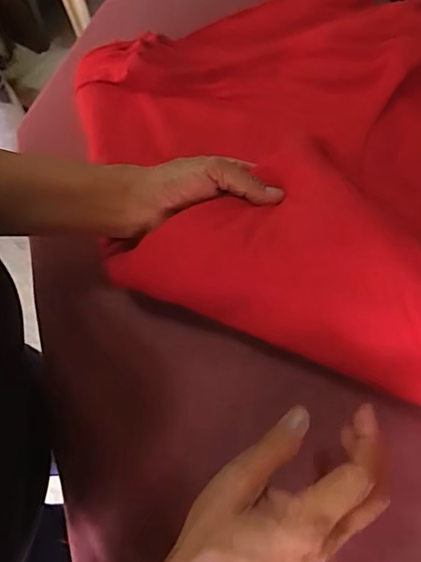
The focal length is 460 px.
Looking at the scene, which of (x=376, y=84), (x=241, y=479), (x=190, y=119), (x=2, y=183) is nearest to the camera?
(x=241, y=479)

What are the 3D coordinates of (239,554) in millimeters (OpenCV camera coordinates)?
(16, 142, 240)

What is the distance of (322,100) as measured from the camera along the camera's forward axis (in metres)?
0.42

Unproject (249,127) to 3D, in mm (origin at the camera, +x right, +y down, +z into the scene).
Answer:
(39, -148, 434)

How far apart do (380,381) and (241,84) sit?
314 millimetres

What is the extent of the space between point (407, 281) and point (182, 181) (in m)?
0.18

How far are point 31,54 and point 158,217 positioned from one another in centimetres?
170.9

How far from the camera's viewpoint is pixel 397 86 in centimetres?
39.5

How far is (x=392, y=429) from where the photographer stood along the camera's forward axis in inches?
13.05

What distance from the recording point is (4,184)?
14.13 inches

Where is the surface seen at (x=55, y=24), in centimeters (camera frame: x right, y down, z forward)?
(-53.2, -89.5, 163.4)

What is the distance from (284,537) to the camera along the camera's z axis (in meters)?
0.24

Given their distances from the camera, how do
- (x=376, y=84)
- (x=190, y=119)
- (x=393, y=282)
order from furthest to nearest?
(x=190, y=119), (x=376, y=84), (x=393, y=282)

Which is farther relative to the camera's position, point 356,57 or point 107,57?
point 107,57

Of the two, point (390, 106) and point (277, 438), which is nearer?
point (277, 438)

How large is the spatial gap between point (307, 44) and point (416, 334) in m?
0.31

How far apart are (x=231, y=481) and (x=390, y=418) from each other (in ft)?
0.48

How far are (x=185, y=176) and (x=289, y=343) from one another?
0.14 m

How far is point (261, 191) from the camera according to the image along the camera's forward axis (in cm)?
34.4

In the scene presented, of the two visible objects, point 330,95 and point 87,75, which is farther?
point 87,75

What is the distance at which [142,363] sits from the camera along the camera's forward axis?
1.337ft

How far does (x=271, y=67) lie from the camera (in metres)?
0.44

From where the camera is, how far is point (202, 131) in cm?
45.4
